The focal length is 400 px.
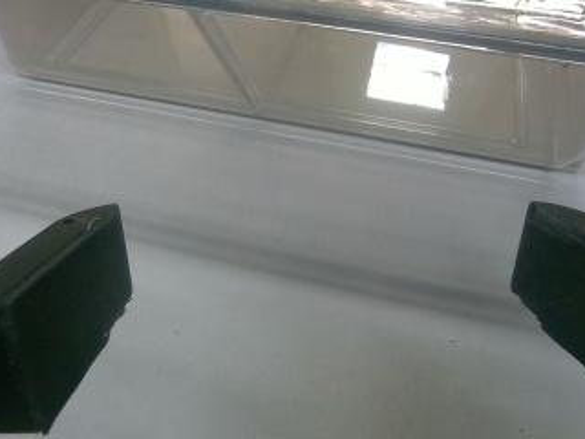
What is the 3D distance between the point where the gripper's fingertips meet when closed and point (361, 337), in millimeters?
40

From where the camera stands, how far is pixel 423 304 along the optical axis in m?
0.137

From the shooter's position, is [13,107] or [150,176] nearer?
[150,176]

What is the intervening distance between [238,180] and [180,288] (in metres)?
0.051

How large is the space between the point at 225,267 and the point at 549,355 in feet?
0.367

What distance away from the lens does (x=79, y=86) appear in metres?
0.198

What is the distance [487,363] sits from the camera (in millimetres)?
126

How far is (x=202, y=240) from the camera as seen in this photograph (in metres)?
0.151

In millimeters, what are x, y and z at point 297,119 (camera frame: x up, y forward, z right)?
(46, 182, 2)

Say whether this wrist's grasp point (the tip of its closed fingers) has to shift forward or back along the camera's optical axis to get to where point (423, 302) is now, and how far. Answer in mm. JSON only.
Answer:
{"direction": "forward", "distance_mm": 25}

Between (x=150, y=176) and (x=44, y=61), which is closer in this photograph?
(x=150, y=176)

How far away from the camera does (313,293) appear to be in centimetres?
13.9

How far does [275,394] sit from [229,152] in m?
0.100

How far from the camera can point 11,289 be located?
0.189 ft

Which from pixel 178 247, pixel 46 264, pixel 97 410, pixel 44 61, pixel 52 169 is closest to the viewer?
pixel 46 264

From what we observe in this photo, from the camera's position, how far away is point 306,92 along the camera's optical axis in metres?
0.175

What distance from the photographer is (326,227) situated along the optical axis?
154mm

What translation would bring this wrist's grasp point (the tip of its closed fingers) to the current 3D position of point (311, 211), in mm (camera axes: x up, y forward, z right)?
(10, 45, -1)

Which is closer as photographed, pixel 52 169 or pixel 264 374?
pixel 264 374

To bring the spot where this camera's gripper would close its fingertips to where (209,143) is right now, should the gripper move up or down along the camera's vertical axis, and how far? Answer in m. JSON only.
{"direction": "up", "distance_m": 0.040}

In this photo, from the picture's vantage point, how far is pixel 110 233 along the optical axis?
7.9 cm

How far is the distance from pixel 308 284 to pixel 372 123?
0.082m

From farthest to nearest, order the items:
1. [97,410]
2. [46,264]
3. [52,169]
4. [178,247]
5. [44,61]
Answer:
[44,61], [52,169], [178,247], [97,410], [46,264]

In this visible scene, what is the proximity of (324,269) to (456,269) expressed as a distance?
4.8 cm

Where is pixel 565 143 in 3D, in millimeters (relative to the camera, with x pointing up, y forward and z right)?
(31, 159, 110)

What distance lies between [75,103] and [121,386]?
0.138m

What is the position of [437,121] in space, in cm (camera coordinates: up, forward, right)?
(4.2, 17.2, 6.3)
